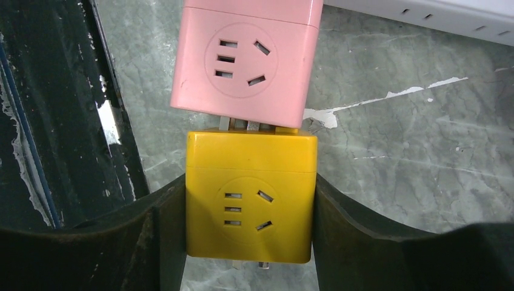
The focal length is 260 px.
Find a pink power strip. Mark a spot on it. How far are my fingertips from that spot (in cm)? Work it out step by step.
Where the fingertips would meet: pixel (251, 177), depth ≈ 14.9 cm
Pink power strip: pixel (245, 54), depth ≈ 11.0 cm
Ahead = object depth - fingertip depth = 11.0 - 14.9 = -3.9 cm
Right of the fingertips ≈ -0.1 cm
Down from the fingertips ≈ -5.6 cm
Distance = √(ahead² + right² + down²) = √((-3.9)² + (-0.1)² + (-5.6)²) = 6.8 cm
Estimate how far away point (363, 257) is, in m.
0.065
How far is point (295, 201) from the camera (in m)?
0.115
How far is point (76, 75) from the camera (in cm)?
17.5
